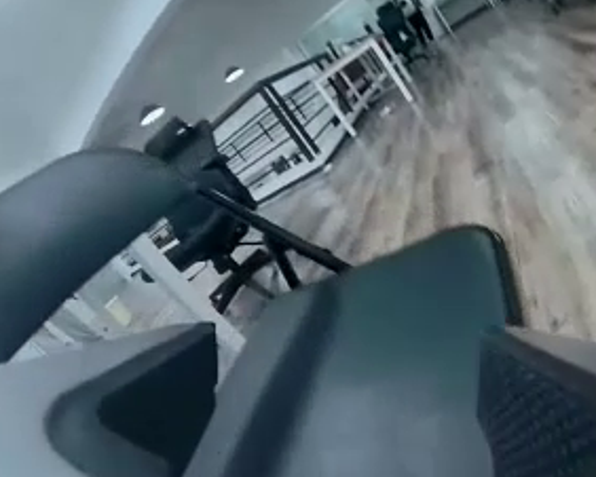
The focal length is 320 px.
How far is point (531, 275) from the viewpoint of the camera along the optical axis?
66.1 centimetres

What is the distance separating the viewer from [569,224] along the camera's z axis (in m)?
0.660

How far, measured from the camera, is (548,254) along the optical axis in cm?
65.9

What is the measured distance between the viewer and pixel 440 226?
3.492ft

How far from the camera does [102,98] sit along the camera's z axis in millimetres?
3633

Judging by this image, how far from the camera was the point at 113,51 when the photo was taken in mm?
3091

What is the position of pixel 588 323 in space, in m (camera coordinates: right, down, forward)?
(0.551, 0.195, 0.482)

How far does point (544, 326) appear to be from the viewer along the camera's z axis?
0.559 m

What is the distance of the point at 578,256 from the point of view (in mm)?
588

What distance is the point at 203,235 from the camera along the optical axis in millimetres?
1282
